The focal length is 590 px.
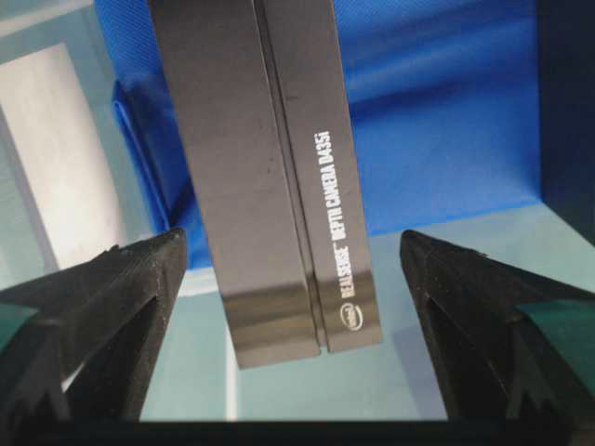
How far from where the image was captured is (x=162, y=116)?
271 millimetres

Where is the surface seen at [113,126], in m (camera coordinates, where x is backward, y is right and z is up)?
(-0.246, -0.072, 0.038)

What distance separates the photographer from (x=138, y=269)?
0.422ft

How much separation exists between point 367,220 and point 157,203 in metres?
0.106

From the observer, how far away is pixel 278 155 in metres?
0.191

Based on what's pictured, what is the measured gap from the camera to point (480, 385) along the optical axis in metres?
0.127

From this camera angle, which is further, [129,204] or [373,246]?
[373,246]

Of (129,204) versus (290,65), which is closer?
(290,65)

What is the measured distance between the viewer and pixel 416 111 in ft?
0.936

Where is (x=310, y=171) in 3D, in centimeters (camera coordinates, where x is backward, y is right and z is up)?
(-19.4, 0.7, 1.5)

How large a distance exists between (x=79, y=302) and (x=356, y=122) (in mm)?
203

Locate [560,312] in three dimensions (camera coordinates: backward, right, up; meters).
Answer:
(-0.099, 0.045, -0.016)

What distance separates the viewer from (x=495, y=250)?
0.280 metres

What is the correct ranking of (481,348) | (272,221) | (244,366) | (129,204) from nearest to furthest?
(481,348)
(272,221)
(244,366)
(129,204)

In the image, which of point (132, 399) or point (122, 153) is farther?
point (122, 153)

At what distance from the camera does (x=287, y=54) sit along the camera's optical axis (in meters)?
0.180

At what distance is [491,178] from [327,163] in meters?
0.138

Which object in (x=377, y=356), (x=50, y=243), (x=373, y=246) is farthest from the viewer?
(x=377, y=356)

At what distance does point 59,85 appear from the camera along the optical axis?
0.201 m

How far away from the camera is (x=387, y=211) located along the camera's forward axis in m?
0.303

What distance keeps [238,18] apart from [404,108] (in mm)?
131

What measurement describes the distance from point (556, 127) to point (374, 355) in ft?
0.556

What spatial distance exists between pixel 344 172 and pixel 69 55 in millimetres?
109
